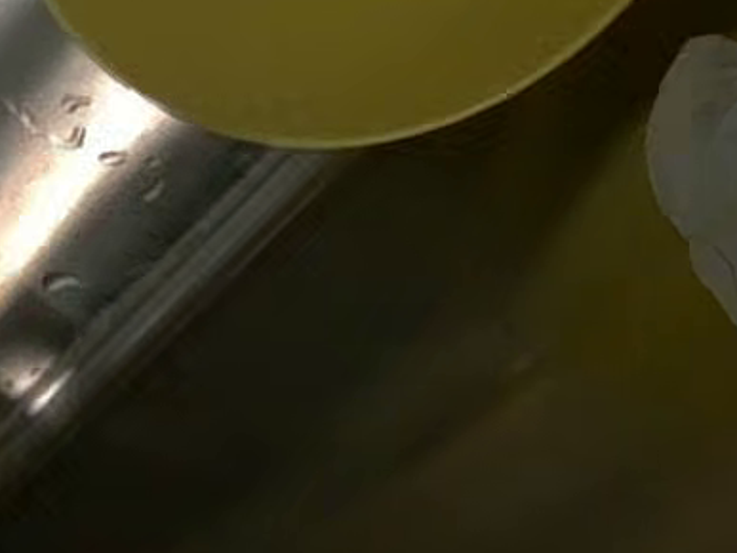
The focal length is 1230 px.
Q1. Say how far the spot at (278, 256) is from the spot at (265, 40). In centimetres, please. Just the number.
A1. 5.7

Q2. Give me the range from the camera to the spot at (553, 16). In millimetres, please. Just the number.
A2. 218

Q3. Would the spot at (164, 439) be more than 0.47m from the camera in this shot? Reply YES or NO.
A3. NO

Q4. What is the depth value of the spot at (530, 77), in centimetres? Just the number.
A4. 21.6

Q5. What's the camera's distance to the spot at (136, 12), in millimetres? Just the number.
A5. 205

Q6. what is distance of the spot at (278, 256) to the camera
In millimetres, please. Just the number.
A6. 263

